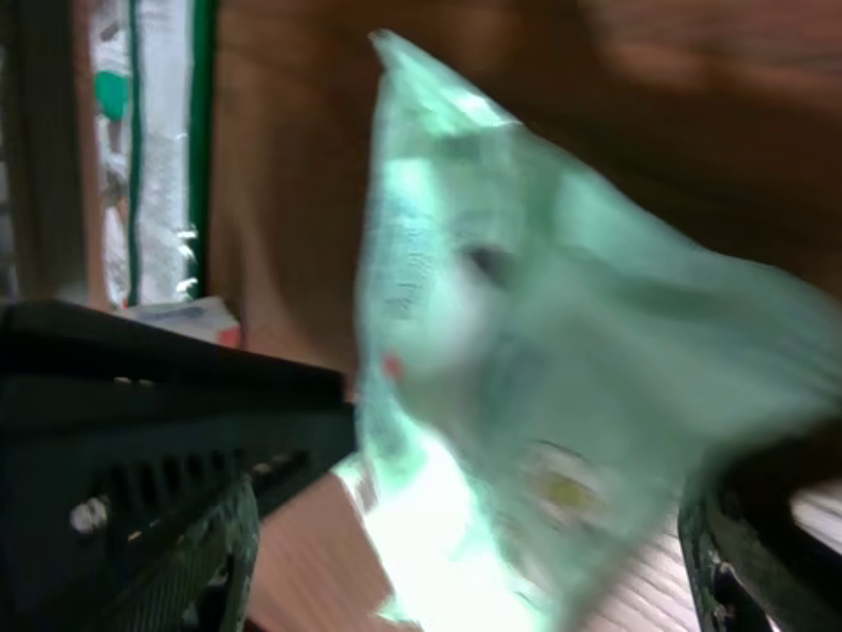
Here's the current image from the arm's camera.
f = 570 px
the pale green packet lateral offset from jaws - Right 2.3 centimetres
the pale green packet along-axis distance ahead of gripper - 1.5 centimetres
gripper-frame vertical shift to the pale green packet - Up 2.4 centimetres
